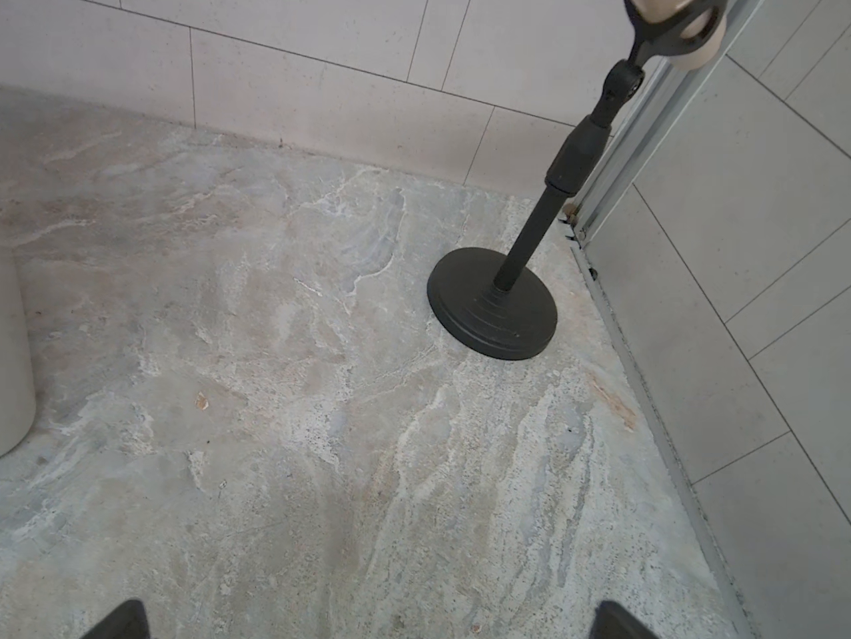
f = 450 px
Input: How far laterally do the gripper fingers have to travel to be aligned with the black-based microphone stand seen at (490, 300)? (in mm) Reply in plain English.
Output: Maybe 103 millimeters to the right.
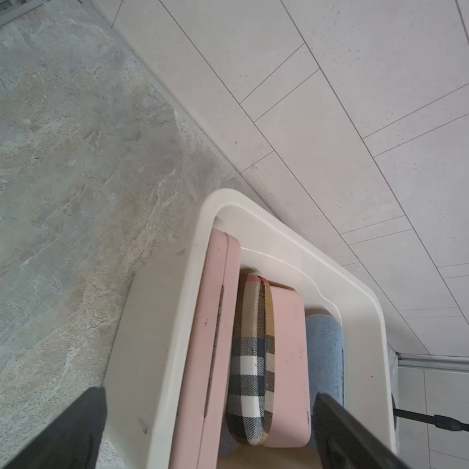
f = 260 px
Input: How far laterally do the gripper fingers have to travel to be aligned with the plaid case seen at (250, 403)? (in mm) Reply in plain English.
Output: Maybe 35 millimeters to the right.
